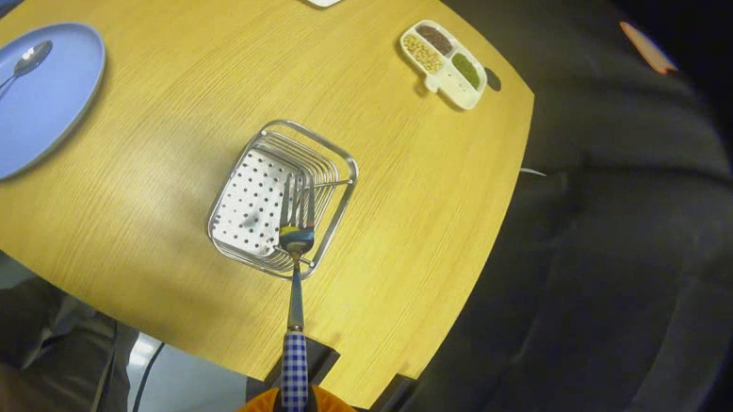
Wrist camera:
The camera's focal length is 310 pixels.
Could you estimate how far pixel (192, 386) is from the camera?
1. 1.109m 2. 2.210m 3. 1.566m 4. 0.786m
4

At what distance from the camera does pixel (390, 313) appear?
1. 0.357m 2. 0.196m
1

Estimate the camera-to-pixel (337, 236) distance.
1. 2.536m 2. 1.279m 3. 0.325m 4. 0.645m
3

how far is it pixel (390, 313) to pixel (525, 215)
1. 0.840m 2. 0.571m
2

